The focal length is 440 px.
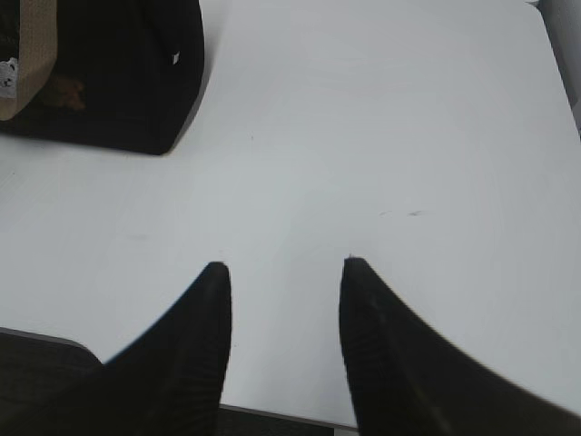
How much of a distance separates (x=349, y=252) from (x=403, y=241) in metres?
0.051

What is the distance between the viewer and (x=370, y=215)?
40.7 centimetres

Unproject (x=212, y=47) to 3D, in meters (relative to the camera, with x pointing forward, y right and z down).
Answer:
(0.538, -0.096, -0.185)

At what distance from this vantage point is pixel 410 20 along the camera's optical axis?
0.596 m

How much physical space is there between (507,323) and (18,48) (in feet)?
1.398

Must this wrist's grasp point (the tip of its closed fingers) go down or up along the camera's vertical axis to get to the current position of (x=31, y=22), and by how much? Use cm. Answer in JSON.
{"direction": "up", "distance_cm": 15.5}

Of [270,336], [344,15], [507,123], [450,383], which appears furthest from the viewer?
[344,15]

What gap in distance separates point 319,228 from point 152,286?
0.482ft

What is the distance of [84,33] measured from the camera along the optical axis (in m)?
0.346

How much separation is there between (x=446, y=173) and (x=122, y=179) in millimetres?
311

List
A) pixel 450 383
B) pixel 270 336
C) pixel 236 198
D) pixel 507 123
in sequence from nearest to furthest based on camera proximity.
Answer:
pixel 450 383
pixel 270 336
pixel 236 198
pixel 507 123

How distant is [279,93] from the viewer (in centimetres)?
49.7

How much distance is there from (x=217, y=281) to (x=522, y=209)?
0.394 m

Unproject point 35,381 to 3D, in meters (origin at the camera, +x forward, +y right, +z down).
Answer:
(0.304, -0.174, 0.122)

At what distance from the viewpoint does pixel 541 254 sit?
0.392m

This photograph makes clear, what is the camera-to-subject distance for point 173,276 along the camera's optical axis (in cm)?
36.1

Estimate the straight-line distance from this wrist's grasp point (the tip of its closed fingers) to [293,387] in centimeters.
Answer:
22.2

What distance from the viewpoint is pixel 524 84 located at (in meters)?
0.530

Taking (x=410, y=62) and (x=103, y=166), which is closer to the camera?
(x=103, y=166)

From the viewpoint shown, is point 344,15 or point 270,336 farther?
point 344,15

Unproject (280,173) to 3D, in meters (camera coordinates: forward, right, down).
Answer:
(0.430, -0.012, -0.028)

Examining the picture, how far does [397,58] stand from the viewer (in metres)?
0.546

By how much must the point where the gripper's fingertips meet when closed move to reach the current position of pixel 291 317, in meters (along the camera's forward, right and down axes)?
(0.224, 0.001, 0.064)

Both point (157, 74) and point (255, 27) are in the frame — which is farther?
point (255, 27)

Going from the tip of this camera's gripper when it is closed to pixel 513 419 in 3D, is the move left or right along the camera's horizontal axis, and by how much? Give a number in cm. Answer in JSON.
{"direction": "right", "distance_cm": 2.9}

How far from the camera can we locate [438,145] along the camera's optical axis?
463 mm

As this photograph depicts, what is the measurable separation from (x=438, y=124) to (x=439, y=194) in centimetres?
9.6
